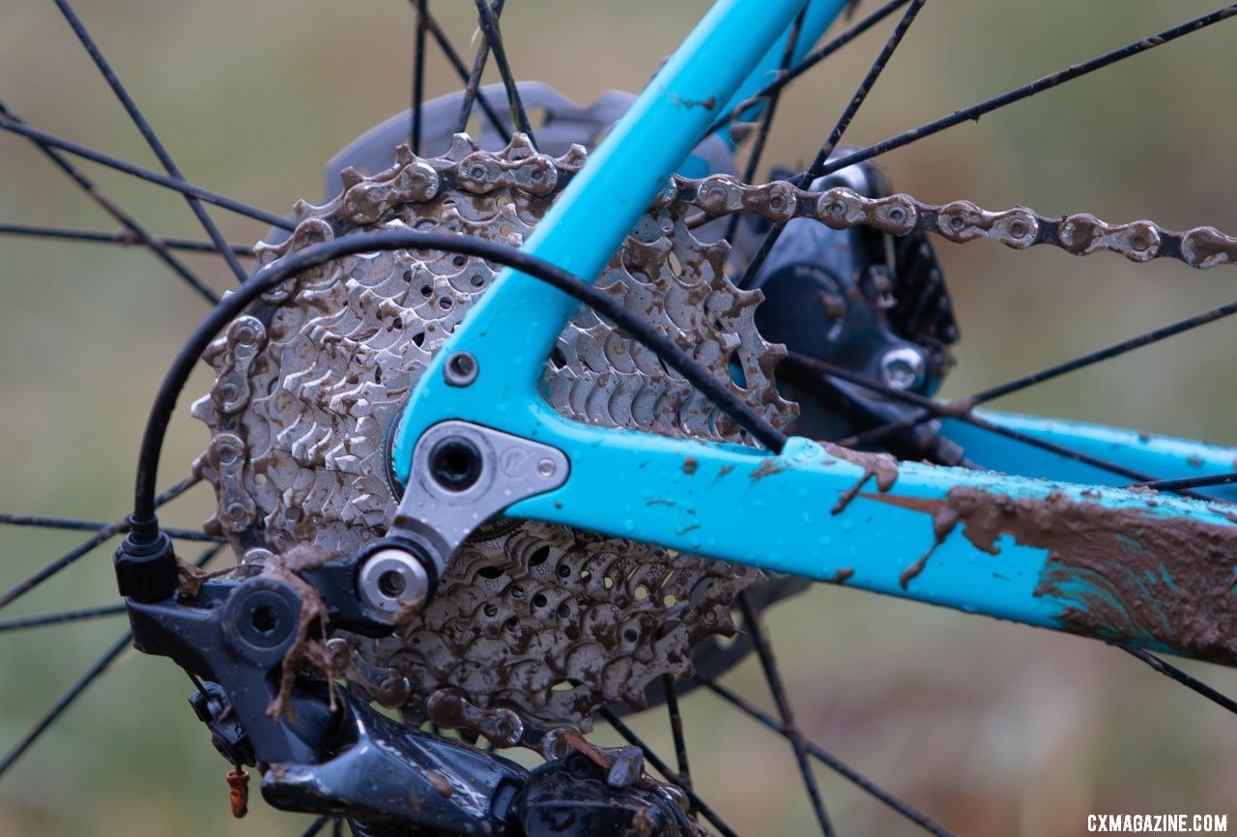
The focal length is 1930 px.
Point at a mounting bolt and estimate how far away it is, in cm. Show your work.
Location: (393, 581)
Edge pixels: (361, 570), (428, 592)
Size in the image = sqrt((428 - 361)^2 + (592 - 570)^2) = 71 px
Physical size: about 1.3 cm
Depth = focal length * physical size / size in the image = 1930 * 1.3 / 71 = 35.3 cm
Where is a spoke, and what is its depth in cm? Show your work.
Location: (963, 415)
Edge pixels: (786, 359), (1205, 496)
Size in the image = sqrt((1205 - 786)^2 + (496 - 359)^2) = 441 px
Physical size: about 10.2 cm
Depth = focal length * physical size / size in the image = 1930 * 10.2 / 441 = 44.6 cm
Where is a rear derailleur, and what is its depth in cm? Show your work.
Location: (344, 727)
Edge pixels: (122, 589), (685, 836)
Size in the image = sqrt((685 - 122)^2 + (836 - 589)^2) = 615 px
Physical size: about 11.6 cm
Depth = focal length * physical size / size in the image = 1930 * 11.6 / 615 = 36.4 cm
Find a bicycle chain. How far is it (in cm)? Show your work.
Location: (595, 375)
Edge pixels: (216, 516), (1219, 234)
Size in the image = sqrt((1219 - 216)^2 + (516 - 234)^2) = 1042 px
Physical size: about 21.2 cm
Depth = focal length * physical size / size in the image = 1930 * 21.2 / 1042 = 39.3 cm
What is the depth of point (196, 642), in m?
0.358
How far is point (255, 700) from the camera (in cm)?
35.7
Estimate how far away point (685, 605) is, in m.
0.402
